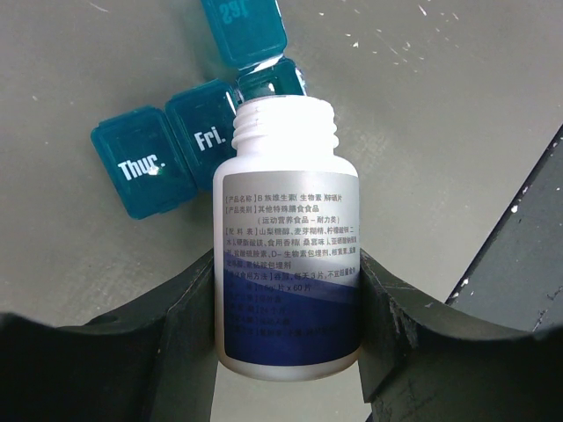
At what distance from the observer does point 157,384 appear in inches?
2.61

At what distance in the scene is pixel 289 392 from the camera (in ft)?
0.632

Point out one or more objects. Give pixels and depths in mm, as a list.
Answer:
- pill box (142,171): 133 mm
- bottle (286,255): 97 mm

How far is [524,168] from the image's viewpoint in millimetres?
206

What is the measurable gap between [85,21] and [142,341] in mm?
143

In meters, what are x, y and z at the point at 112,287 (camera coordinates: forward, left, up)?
(0.161, 0.082, -0.036)

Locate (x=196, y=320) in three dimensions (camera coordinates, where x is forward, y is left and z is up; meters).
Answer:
(0.095, 0.025, -0.030)

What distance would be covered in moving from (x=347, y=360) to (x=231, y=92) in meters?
0.107

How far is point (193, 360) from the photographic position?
3.64 inches

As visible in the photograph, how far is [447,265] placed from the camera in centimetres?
20.4

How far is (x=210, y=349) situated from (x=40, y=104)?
123 millimetres

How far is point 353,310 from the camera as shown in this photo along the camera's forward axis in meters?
0.107

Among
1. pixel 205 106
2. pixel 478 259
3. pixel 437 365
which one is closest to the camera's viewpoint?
pixel 437 365

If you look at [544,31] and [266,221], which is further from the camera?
[544,31]

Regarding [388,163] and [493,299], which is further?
[493,299]

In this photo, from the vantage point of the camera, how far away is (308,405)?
197 mm

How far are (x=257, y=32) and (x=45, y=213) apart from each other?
0.390 feet

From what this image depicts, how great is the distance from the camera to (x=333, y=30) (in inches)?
6.54
